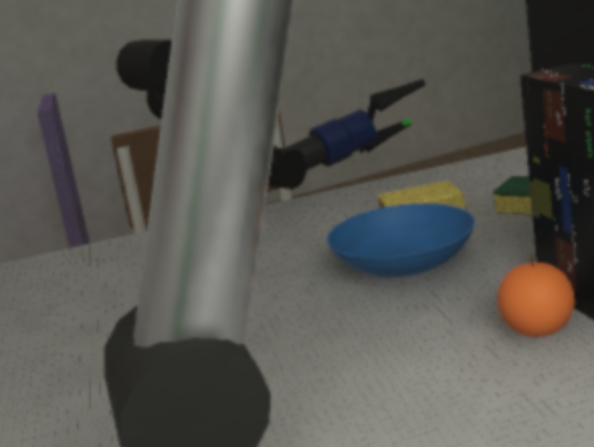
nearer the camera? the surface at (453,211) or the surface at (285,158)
The surface at (453,211), by the look of it.
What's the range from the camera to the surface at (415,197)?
1044 mm, roughly.
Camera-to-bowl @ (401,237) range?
Estimated at 993 mm.
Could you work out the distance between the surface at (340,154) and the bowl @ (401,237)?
Close to 270 mm.
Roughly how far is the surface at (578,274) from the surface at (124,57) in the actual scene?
The distance is about 541 mm.
